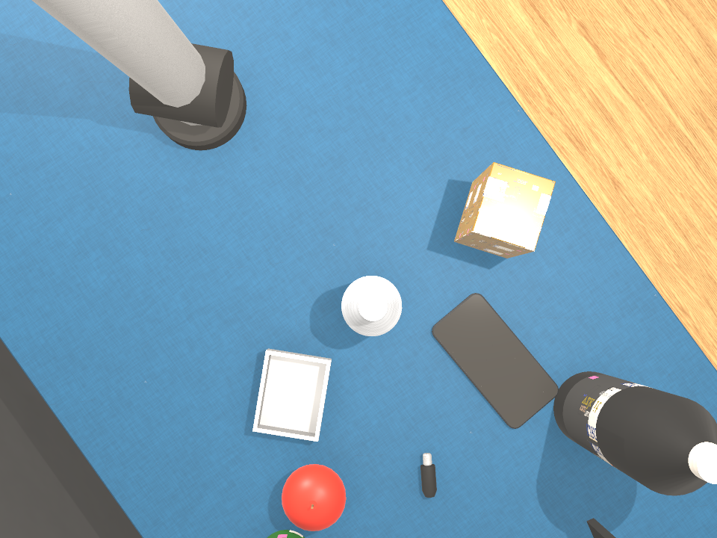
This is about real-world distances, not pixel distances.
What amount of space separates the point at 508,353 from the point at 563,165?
238 mm

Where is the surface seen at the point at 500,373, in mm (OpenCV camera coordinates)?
(169, 124, 898)

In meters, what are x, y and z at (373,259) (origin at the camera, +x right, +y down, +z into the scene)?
(0.018, -0.011, 0.909)

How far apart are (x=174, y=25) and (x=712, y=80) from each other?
5.226ft

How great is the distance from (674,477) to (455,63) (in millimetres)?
532

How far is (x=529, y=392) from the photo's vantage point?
2.944 feet

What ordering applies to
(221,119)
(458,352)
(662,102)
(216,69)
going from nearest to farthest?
(216,69) → (221,119) → (458,352) → (662,102)

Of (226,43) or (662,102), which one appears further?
(662,102)

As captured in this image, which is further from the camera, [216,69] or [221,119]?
[221,119]

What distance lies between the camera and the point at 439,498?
899 mm

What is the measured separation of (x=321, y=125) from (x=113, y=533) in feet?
2.073

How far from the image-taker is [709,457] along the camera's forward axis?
595mm

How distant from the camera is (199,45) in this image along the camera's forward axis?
79.4 centimetres

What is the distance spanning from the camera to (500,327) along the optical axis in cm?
90.0

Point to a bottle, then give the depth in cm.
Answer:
(371, 305), 76.9 cm

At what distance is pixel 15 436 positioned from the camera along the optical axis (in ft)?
3.232

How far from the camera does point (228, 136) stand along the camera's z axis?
2.930ft

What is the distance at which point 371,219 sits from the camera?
91.1cm

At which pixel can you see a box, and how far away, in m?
[505, 211], 0.777 m
